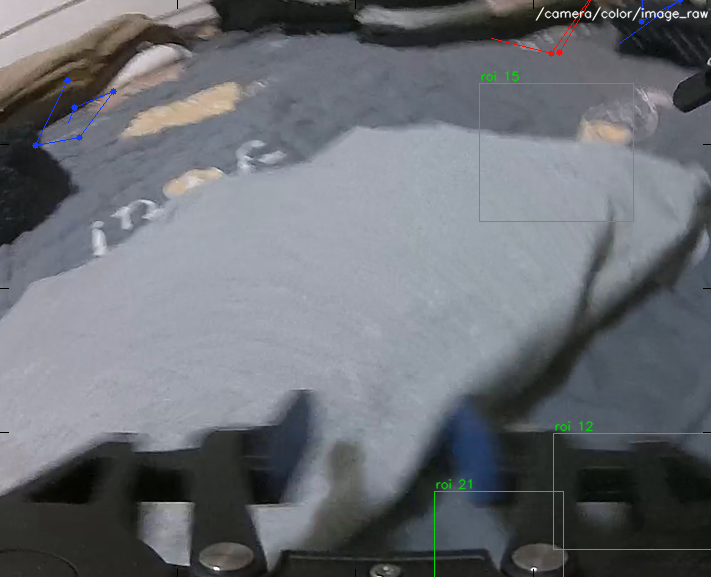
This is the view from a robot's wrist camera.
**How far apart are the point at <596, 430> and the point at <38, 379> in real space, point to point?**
0.262 metres

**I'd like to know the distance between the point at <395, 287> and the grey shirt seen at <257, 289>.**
0.073 metres

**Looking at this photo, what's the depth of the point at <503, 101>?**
0.458 metres

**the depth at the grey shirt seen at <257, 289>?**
0.264 metres

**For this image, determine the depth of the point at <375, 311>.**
0.221 metres

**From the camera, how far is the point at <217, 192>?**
0.378 metres

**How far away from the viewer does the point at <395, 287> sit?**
0.232 metres

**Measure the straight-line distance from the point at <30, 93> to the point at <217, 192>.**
1.101 metres

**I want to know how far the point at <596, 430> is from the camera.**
0.173 metres

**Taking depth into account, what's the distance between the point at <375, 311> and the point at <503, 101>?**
0.324 metres

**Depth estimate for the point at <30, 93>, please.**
1.099 metres

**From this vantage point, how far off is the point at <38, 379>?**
0.243 metres

